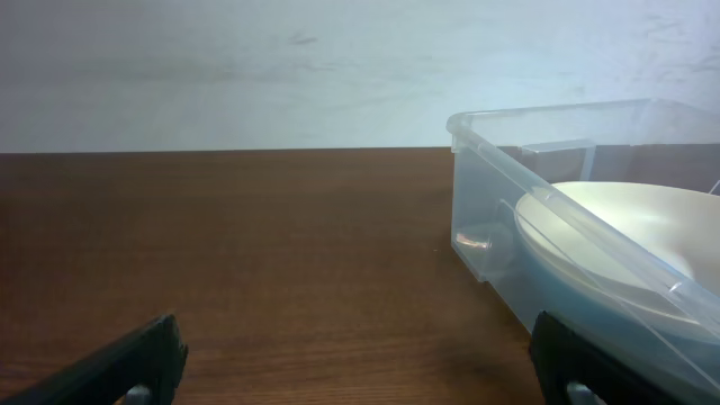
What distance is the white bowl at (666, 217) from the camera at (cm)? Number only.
35.2
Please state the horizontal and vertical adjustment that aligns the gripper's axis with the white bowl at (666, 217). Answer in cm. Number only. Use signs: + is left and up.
(-29.8, -9.5)
